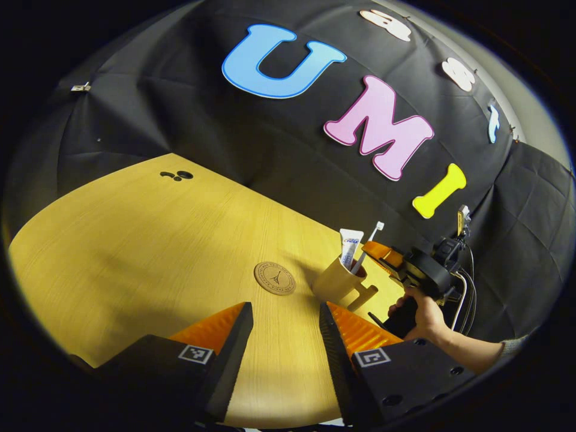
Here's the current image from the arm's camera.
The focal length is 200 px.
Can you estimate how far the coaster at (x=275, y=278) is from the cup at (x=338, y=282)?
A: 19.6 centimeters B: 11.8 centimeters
B
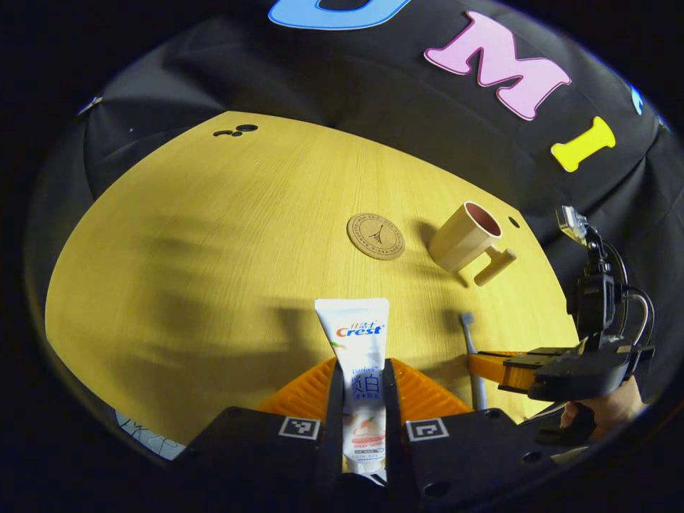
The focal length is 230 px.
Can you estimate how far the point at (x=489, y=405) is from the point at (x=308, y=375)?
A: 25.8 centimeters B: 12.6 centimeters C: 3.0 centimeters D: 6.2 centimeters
A
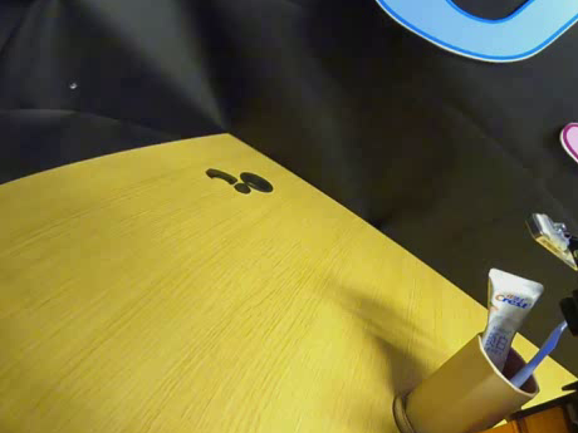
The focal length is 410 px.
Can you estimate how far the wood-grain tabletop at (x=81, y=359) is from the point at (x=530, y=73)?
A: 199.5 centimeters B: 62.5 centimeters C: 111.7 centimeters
B
